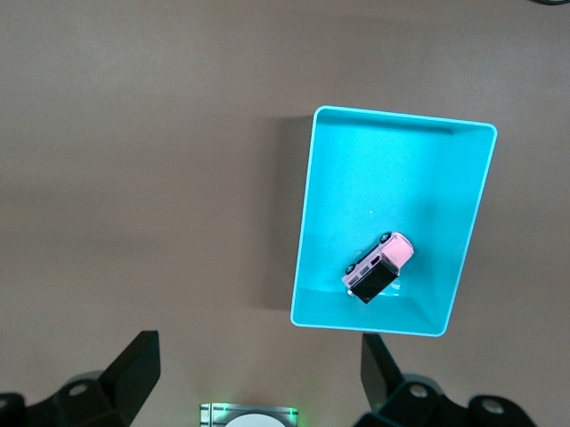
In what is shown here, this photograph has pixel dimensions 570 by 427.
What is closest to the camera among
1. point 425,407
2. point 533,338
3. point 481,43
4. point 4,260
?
point 425,407

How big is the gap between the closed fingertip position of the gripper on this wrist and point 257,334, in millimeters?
492

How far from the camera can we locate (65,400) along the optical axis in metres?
0.101

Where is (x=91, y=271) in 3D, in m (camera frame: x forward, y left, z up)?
(0.593, 0.340, -0.099)

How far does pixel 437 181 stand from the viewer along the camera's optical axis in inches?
21.73

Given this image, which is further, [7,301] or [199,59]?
[7,301]

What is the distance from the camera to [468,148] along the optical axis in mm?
487

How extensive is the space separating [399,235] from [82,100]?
1.762ft

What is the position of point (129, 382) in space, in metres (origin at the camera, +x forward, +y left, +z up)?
(0.121, 0.056, -0.059)

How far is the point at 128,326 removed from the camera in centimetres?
62.2

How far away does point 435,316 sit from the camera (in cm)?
54.4

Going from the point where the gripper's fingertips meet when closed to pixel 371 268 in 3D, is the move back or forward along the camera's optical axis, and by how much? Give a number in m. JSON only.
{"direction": "forward", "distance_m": 0.379}

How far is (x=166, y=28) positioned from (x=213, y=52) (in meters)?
0.074

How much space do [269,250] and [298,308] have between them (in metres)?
0.108

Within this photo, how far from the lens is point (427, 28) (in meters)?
0.497

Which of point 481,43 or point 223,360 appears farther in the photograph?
point 223,360

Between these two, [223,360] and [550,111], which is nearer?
[550,111]

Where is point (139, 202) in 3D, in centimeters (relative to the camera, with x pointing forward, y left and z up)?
(56.2, 24.2, 2.0)

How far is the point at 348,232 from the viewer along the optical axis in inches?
22.71

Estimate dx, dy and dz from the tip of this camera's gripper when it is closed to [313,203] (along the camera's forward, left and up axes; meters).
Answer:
(0.397, -0.053, 0.079)

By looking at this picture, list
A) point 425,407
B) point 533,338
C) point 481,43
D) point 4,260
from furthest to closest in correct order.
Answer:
point 533,338 > point 4,260 > point 481,43 > point 425,407

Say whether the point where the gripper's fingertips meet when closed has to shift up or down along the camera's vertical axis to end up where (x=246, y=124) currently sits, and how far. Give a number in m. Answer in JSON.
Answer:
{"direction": "up", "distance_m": 0.200}

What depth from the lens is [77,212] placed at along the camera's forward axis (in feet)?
1.853

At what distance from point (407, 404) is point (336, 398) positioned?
645 mm

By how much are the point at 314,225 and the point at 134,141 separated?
31.6 cm

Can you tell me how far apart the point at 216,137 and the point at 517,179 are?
1.605 feet

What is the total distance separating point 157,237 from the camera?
1.896ft
